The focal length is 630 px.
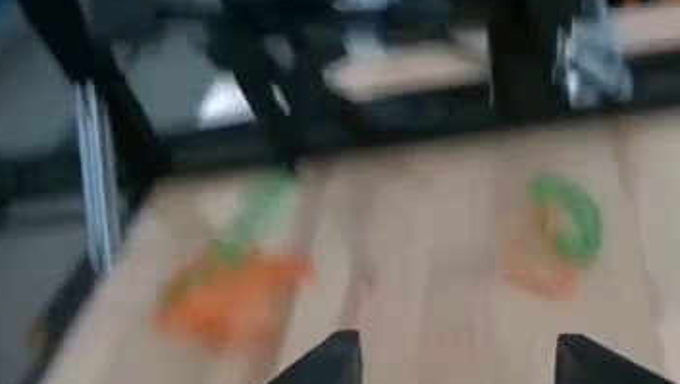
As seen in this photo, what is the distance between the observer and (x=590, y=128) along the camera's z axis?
0.501 m

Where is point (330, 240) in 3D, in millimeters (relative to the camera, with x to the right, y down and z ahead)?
(-6, 38, 488)

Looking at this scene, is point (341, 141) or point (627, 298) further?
point (341, 141)

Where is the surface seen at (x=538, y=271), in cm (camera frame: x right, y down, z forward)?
(13.2, 5.2, 39.9)

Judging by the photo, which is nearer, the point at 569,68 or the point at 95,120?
the point at 569,68

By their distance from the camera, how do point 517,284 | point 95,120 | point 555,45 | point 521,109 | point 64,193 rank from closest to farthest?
point 517,284
point 555,45
point 521,109
point 95,120
point 64,193

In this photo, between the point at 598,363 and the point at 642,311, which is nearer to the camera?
the point at 598,363

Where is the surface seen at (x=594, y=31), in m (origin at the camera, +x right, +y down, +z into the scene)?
(0.219, -0.137, 0.530)

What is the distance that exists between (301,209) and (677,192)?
11.45 inches

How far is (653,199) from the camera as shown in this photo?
1.370 feet

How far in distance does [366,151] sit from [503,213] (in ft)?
0.513

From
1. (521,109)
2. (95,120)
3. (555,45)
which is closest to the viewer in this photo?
(555,45)

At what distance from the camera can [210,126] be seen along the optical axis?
2.091 ft

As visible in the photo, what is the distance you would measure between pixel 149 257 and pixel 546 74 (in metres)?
0.360

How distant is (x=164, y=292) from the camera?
49.0 cm

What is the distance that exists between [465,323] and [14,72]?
356.5 centimetres

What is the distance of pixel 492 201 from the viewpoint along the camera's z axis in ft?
1.530

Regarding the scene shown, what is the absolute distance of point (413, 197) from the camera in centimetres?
49.9

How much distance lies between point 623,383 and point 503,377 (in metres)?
0.284

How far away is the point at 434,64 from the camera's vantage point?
0.650 m

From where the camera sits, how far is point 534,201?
0.452m

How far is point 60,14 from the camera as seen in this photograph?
52.8 centimetres

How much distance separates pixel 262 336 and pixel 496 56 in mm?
283
